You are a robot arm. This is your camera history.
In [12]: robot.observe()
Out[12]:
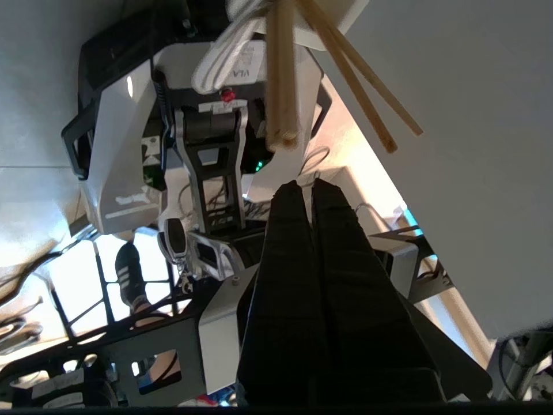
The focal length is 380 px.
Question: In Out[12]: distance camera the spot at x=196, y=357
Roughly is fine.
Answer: ~19 in.

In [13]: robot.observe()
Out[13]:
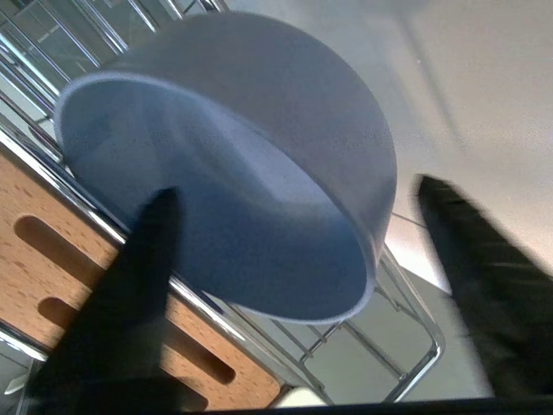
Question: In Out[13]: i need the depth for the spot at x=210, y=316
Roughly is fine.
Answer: ~7 in.

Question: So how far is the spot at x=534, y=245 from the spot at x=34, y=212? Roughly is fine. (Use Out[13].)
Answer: ~12 in.

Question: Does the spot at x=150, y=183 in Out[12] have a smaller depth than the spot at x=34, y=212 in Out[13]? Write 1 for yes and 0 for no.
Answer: 0

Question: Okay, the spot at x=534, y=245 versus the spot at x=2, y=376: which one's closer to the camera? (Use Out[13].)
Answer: The spot at x=534, y=245.

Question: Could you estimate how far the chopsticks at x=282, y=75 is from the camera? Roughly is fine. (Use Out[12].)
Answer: ~7 in.

